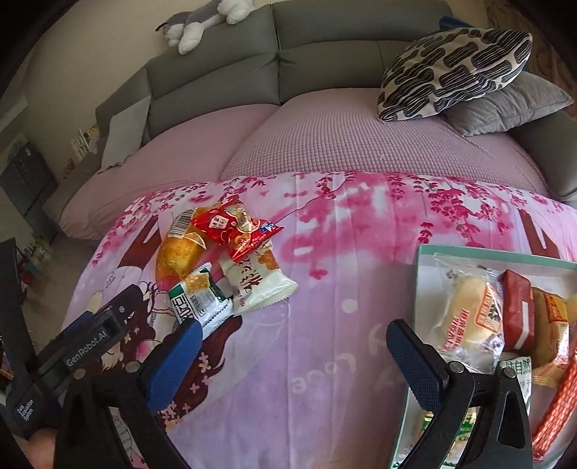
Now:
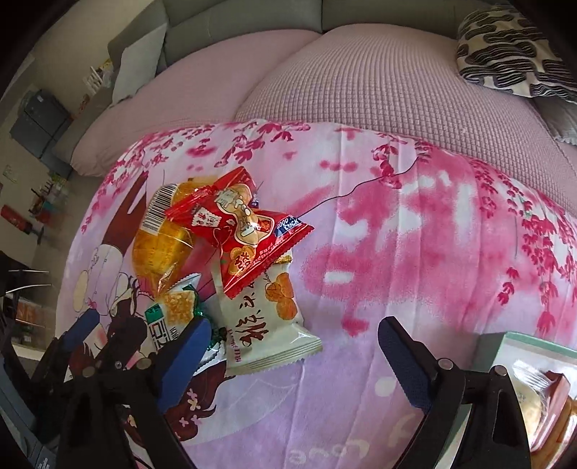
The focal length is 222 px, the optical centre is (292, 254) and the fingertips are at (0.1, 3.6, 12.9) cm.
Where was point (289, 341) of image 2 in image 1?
[277, 283]
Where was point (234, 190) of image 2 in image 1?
[235, 205]
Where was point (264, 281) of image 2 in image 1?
[256, 256]
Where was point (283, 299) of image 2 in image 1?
[270, 260]
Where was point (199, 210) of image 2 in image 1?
[215, 216]
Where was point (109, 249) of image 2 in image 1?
[126, 268]
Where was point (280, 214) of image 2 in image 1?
[263, 220]
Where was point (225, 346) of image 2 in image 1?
[233, 300]
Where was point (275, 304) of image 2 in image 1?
[265, 264]
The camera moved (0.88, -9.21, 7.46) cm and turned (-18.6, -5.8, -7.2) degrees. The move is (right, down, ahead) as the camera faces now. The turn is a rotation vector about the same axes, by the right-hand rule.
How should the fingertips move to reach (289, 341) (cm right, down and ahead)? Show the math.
In image 1: (277, 283)
Lens distortion: small
Without the rotation = (277, 283) rotated by (18.6, 5.8, 7.2) degrees = (301, 210)
Parallax in y = 210 − 341 = -131 px
Pixels from centre = 210 − 254 = -44 px
Depth = (focal length × move down − pixels from centre × move ahead) / parallax = (222 × (-9.21) − (-44) × 7.46) / (-131) = (-2044.62 − (-328.24)) / (-131) = -1716.38 / (-131) = 13.1 cm
Right of the camera ≈ -0.2 cm
Down from the camera ≈ 5.4 cm
Offset = (right, down, depth) − fingertips = (-0.2, 5.4, 13.1) − (0.1, 3.6, 12.9) = (-0.3, 1.8, 0.2) cm
Is that point where the fingertips would close? maybe
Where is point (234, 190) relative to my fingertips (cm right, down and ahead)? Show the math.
In image 1: (235, 205)
Lens distortion: small
Without the rotation = (235, 205) rotated by (18.6, 5.8, 7.2) degrees = (264, 116)
Parallax in y = 116 − 190 = -74 px
Pixels from centre = 116 − 254 = -138 px
Depth = (focal length × move down − pixels from centre × move ahead) / parallax = (222 × (-9.21) − (-138) × 7.46) / (-74) = (-2044.62 − (-1029.48)) / (-74) = -1015.14 / (-74) = 13.7 cm
Right of the camera ≈ -3.8 cm
Down from the camera ≈ -4.1 cm
Offset = (right, down, depth) − fingertips = (-3.8, -4.1, 13.7) − (0.1, 3.6, 12.9) = (-3.9, -7.7, 0.8) cm
Is that point where the fingertips would close? no
